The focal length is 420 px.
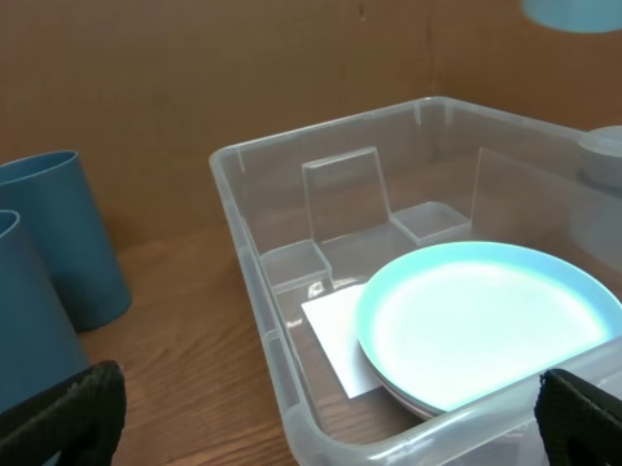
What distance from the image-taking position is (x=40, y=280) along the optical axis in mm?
284

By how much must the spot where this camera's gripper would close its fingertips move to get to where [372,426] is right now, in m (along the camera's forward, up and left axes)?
(0.179, -0.094, -0.036)

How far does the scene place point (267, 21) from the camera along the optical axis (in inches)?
20.54

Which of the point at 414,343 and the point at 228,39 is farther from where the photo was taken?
the point at 228,39

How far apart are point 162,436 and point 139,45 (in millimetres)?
423

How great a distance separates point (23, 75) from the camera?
1.586ft

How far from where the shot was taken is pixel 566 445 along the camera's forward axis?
8.1cm

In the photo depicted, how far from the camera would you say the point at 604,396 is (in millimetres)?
74

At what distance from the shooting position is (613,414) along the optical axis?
0.07m

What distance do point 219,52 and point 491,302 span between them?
426mm

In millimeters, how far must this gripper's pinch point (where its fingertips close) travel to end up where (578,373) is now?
96

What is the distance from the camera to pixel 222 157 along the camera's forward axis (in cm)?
43.2

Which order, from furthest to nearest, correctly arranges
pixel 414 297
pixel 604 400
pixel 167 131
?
pixel 167 131
pixel 414 297
pixel 604 400

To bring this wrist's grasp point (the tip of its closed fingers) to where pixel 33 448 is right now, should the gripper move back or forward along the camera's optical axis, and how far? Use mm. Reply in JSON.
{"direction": "back", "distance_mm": 26}

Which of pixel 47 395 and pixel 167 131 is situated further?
pixel 167 131

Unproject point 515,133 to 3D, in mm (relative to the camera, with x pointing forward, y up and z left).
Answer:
(394, 96, -197)

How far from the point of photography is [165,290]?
480 millimetres

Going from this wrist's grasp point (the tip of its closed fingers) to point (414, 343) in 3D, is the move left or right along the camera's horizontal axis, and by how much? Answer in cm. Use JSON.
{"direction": "right", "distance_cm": 7.2}

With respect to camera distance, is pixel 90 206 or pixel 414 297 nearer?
pixel 414 297

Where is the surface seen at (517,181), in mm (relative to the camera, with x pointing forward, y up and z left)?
(407, 51, -206)

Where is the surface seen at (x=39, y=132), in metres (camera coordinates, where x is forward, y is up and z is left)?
(0.512, 0.119, 0.320)

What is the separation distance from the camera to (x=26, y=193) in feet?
1.19

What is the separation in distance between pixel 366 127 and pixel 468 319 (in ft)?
0.80

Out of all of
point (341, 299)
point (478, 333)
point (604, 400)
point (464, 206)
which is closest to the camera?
point (604, 400)

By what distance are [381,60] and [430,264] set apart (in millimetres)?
344

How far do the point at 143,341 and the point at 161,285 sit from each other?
0.309 ft

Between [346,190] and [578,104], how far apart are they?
50.5 cm
